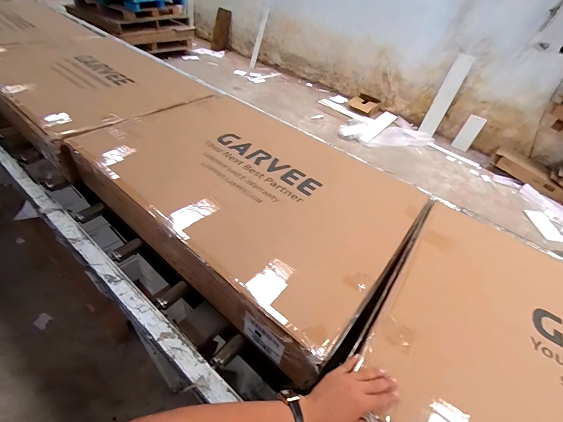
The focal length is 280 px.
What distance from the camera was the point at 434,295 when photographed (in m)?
0.58

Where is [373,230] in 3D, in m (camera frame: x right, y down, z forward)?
(0.225, 0.048, 0.678)

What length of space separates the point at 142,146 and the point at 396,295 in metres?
0.91

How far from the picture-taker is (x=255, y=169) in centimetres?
81.2

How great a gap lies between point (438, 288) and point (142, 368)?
1.27 meters

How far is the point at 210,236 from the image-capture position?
0.65 m

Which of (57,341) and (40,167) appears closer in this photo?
(57,341)

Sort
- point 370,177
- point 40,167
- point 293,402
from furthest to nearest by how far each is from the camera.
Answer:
point 40,167
point 370,177
point 293,402

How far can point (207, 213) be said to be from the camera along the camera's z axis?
67.5 centimetres

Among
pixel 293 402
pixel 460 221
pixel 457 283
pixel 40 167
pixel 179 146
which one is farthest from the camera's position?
pixel 40 167

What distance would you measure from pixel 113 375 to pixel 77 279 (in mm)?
469

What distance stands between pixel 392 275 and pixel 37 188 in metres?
1.00

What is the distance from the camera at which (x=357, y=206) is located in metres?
0.74

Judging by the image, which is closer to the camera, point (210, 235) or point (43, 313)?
point (210, 235)

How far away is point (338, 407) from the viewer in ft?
1.27

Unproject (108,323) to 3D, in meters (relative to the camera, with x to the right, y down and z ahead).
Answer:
(-0.809, 0.525, 1.293)

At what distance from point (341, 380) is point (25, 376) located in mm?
1476

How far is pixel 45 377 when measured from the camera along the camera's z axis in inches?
46.51

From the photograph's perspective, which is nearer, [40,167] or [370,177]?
[370,177]

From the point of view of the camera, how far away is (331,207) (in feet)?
2.37

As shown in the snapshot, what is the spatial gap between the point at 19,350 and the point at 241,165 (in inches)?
52.18

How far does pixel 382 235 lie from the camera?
672mm

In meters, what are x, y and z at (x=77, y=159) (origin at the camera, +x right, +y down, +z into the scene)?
(-0.527, -0.132, 0.716)
